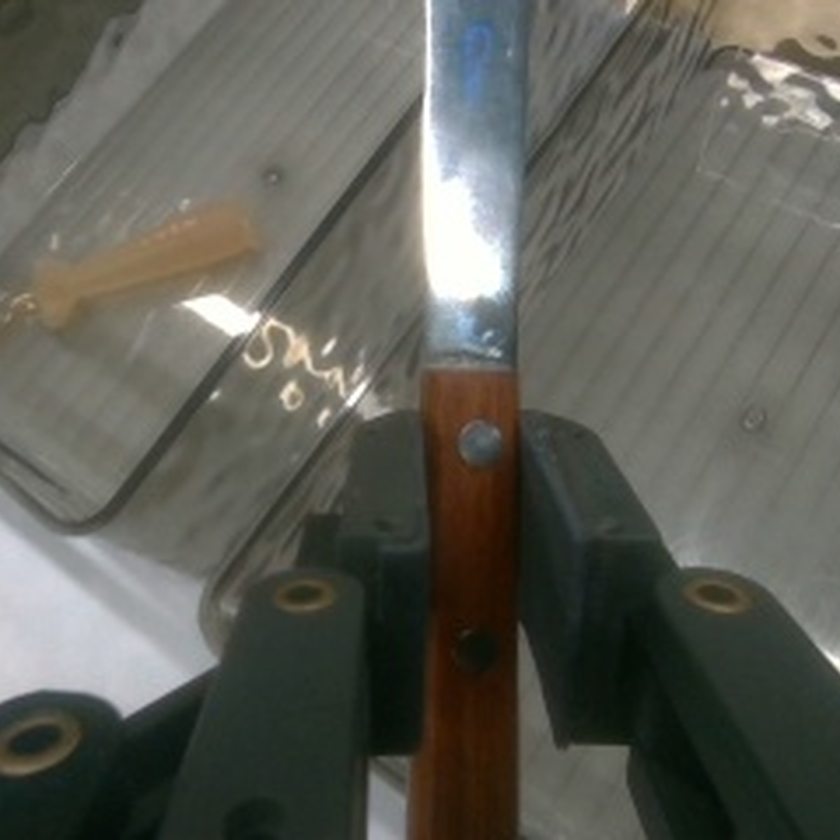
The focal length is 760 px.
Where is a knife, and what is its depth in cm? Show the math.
Position in the image: (470, 299)
Edges: (421, 419), (519, 420)
Apparent size = √((519 − 421)² + (420 − 419)²) = 98 px
Physical size ≈ 1.1 cm
Distance from the camera = focal length × physical size ÷ apparent size = 760 × 1.1 ÷ 98 = 8.5 cm
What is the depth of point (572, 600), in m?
0.072
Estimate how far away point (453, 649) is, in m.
0.088
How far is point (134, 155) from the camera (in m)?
0.290
